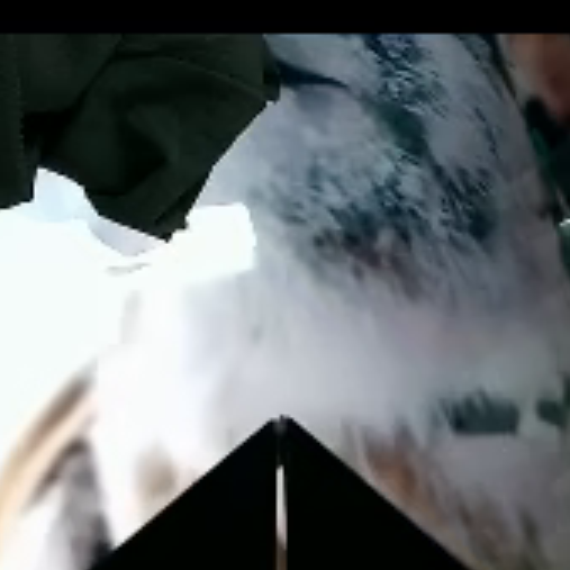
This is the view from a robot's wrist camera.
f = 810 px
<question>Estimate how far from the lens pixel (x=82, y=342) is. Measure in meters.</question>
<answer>0.505</answer>
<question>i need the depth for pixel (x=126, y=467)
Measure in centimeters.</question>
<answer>49.3</answer>
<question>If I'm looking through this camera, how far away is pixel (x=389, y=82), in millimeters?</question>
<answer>687</answer>
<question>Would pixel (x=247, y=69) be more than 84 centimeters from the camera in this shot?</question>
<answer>nope</answer>
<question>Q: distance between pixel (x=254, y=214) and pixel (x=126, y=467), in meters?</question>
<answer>0.205</answer>
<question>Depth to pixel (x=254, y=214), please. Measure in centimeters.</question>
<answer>59.0</answer>
